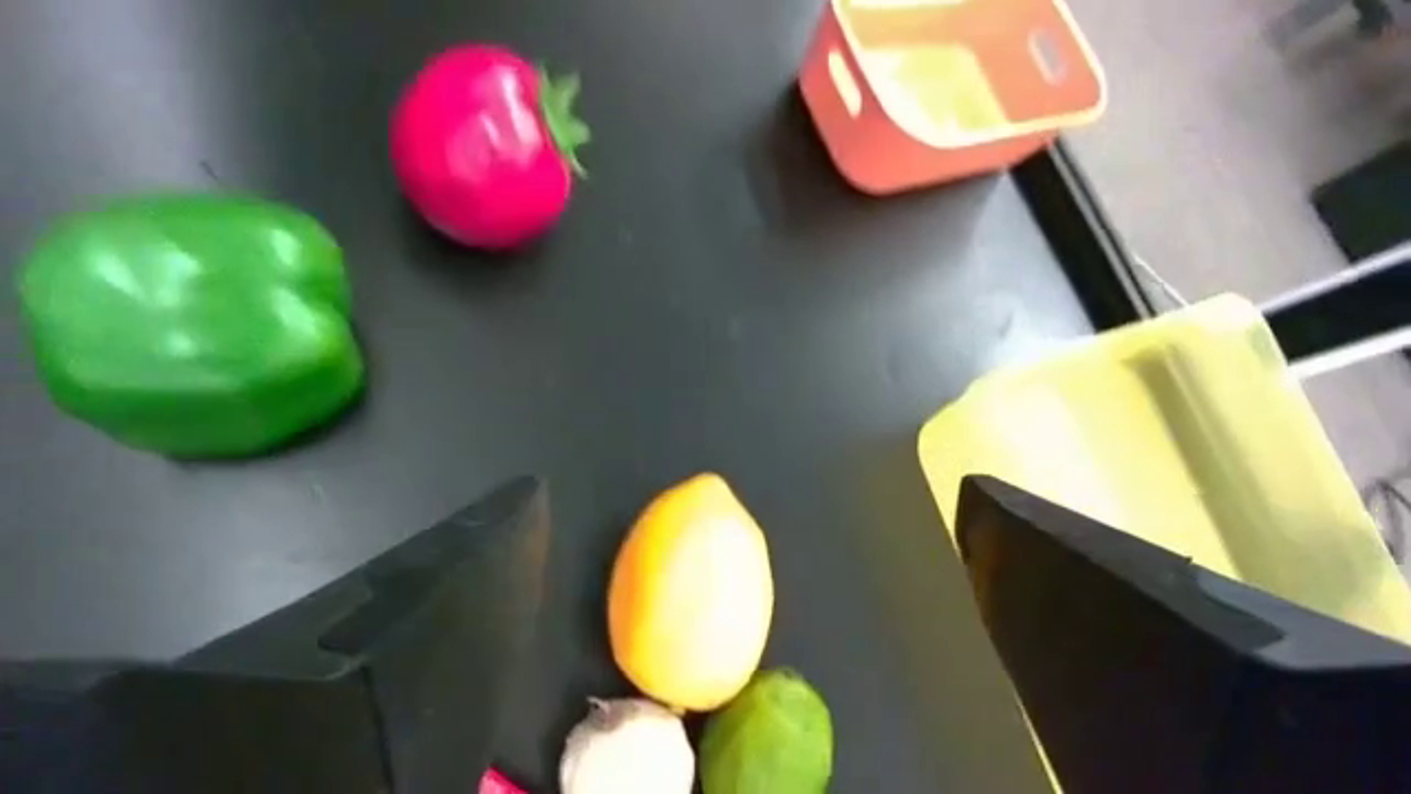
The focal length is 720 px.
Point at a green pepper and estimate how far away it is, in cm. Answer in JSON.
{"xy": [184, 287], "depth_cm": 19.4}
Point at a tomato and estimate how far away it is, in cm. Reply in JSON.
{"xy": [488, 131], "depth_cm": 24.5}
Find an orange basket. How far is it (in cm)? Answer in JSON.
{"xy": [949, 84], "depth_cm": 42.5}
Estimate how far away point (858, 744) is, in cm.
28.4
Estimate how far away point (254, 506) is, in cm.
24.2
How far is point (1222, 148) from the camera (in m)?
2.018
